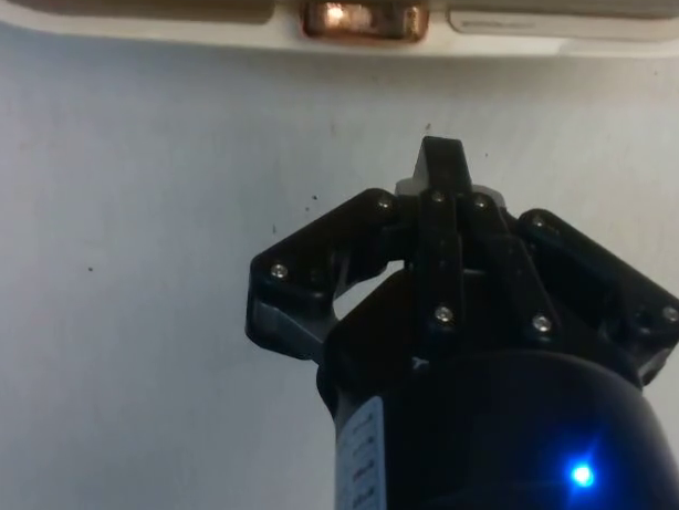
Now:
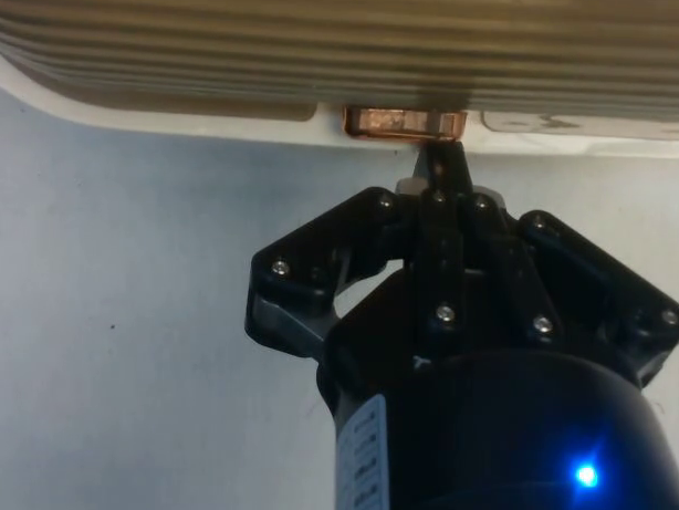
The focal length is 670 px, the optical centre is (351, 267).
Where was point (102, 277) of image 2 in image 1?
[77, 220]
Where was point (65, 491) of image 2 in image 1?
[50, 442]
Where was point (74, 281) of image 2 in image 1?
[49, 225]
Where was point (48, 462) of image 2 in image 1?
[31, 413]
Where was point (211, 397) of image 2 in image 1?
[195, 344]
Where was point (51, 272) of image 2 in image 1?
[25, 216]
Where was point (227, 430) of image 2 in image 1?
[212, 377]
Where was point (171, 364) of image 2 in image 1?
[153, 310]
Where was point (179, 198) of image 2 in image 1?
[153, 136]
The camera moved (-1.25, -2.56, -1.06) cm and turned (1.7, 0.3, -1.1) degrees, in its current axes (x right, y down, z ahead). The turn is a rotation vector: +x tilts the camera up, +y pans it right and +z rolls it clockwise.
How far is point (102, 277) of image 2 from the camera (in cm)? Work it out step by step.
Same point in image 1: (77, 220)
Lens distortion: small
Without the rotation = (77, 220) rotated by (-1.7, -0.3, 1.1) degrees = (74, 235)
Shift in y = 235 - 277 = -42 px
Pixels from centre = 235 - 267 = -32 px
Depth = (focal length * move down - pixels from centre * move ahead) / shift = (670 * (-2.56) - (-32) * (-1.06)) / (-42) = (-1715.2 - 33.92) / (-42) = -1749.12 / (-42) = 41.6 cm
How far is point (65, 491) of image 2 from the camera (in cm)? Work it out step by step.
Same point in image 1: (50, 442)
Lens distortion: small
Without the rotation = (50, 442) rotated by (-1.7, -0.3, 1.1) degrees = (40, 458)
Shift in y = 458 - 491 = -33 px
Pixels from centre = 458 - 267 = 191 px
Depth = (focal length * move down - pixels from centre * move ahead) / shift = (670 * (-2.56) - 191 * (-1.06)) / (-33) = (-1715.2 - (-202.46)) / (-33) = -1512.74 / (-33) = 45.8 cm
